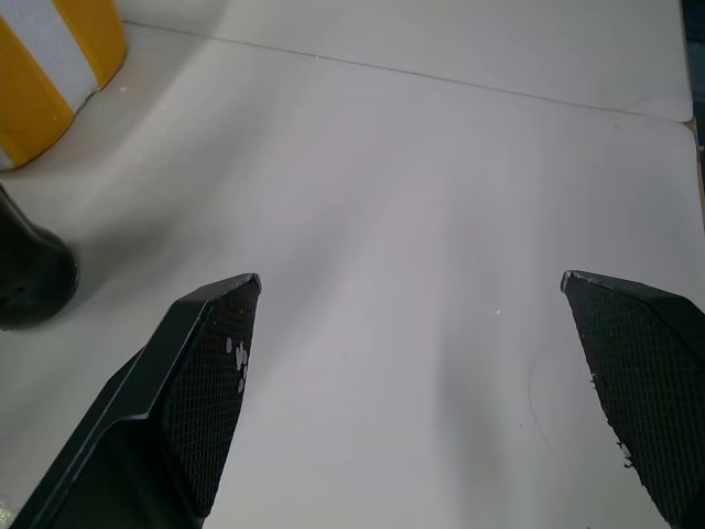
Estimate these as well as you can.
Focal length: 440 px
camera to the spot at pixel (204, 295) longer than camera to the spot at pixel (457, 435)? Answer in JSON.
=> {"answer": false}
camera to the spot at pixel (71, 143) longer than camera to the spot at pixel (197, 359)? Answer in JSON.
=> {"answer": true}
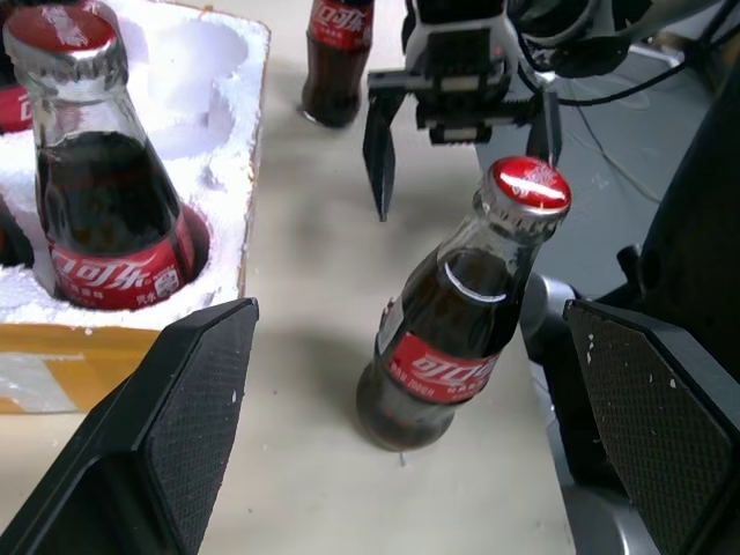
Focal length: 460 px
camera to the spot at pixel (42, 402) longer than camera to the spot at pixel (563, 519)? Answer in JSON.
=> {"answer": false}
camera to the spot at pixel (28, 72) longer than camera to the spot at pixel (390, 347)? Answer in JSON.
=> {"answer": false}
